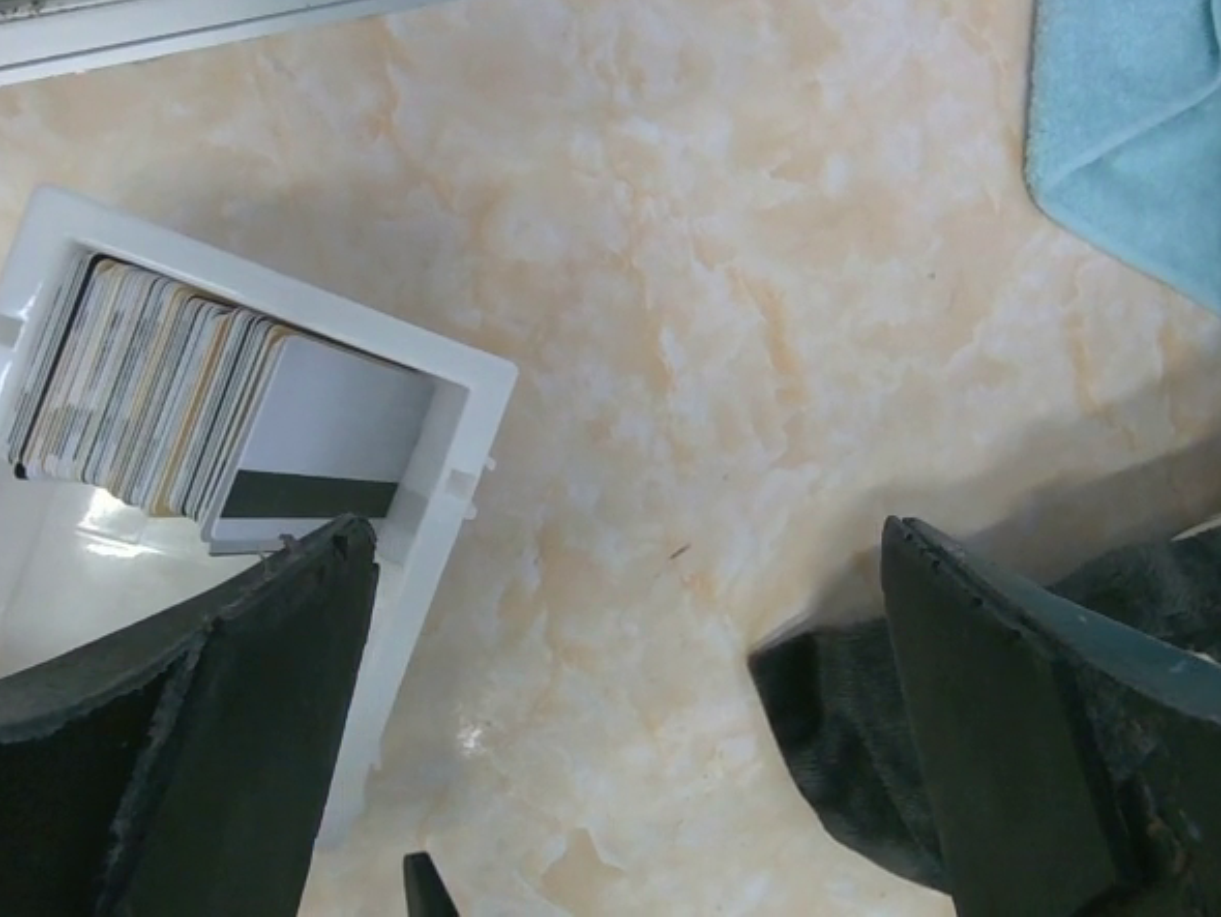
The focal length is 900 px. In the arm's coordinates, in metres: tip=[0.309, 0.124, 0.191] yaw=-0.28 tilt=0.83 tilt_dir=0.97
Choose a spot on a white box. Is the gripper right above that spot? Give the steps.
White box: pixel (32, 564)
Spot straight below the gripper: (460, 431)
Gap right in the image ≈ -0.134 m
Gap up in the image ≈ -0.038 m
Image right, in the arm's axes = (cos(yaw), sin(yaw)) = (cos(-0.28), sin(-0.28)) = (0.961, -0.276)
Image up, in the arm's axes = (-sin(yaw), cos(yaw)) = (0.276, 0.961)
Move = gap right × image right + gap up × image up = -0.134 × (0.961, -0.276) + (-0.038) × (0.276, 0.961) = (-0.139, 0.000) m
Target = tip + move = (0.309, 0.124) + (-0.139, 0.000) = (0.170, 0.124) m
Distance to move = √((-0.139)² + 0.000²) = 0.139 m
Lined up (within 0.02 m)? 0.139 ≥ 0.02, so no
